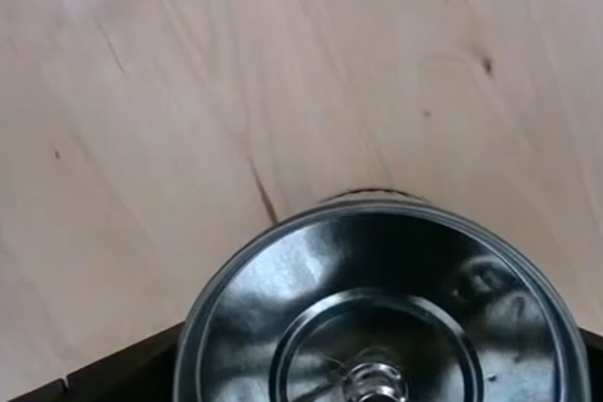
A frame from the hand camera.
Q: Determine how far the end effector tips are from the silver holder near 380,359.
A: approximately 0.024 meters
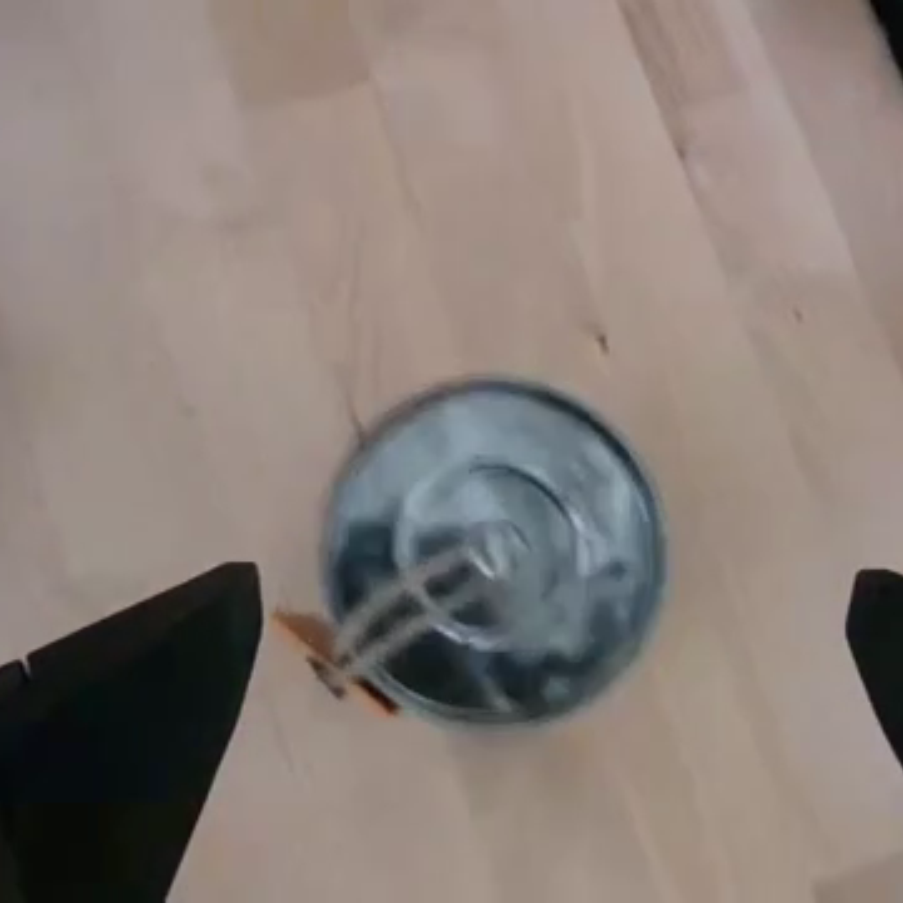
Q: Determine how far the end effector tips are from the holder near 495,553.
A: approximately 0.065 meters
